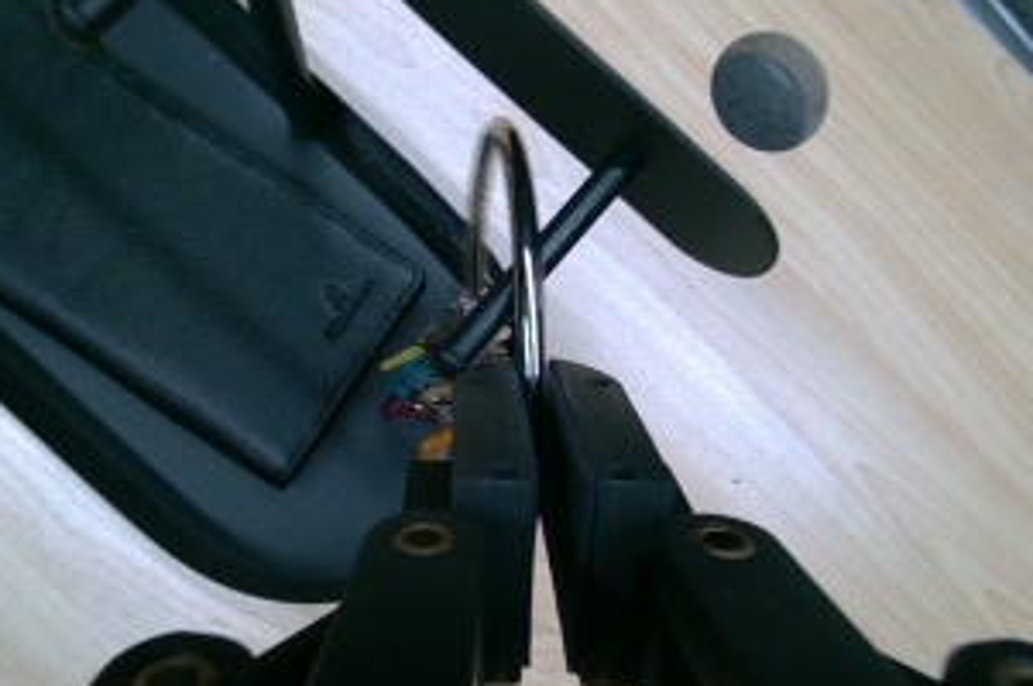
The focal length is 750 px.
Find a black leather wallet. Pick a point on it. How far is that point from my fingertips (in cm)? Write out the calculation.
Where the fingertips would meet: at (527, 441), depth ~ 11.2 cm
Black leather wallet: at (97, 210), depth ~ 25.8 cm
Forward = object depth - fingertip depth = 25.8 - 11.2 = 14.6 cm
Right of the fingertips ~ -13.8 cm
Down from the fingertips ~ -7.1 cm
Distance = sqrt(forward**2 + right**2 + down**2) = sqrt(14.6**2 + (-13.8)**2 + (-7.1)**2) = 21.3 cm
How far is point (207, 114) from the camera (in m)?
0.281
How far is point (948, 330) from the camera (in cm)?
30.7
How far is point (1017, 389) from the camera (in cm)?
30.9
